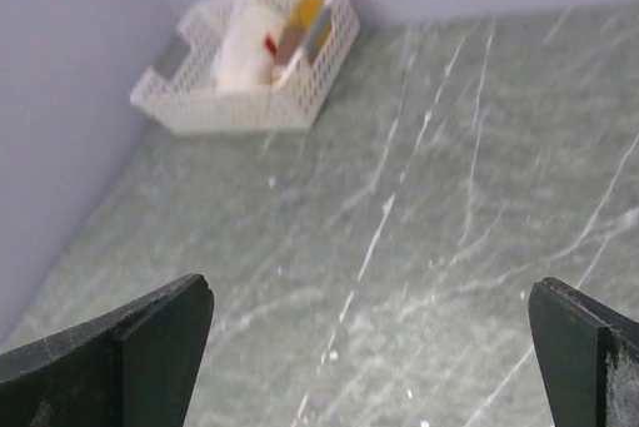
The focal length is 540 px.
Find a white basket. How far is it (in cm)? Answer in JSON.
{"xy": [194, 109], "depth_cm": 73.0}
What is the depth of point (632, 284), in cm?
41.7
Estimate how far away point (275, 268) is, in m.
0.584
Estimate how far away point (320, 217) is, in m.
0.597
